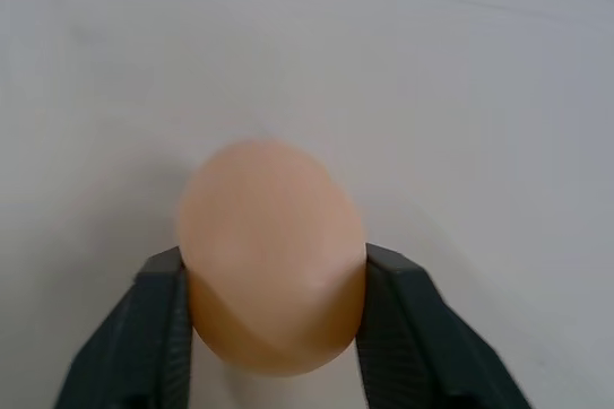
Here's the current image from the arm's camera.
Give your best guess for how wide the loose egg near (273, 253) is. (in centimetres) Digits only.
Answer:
3.4
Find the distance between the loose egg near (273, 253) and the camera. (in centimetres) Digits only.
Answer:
7.9
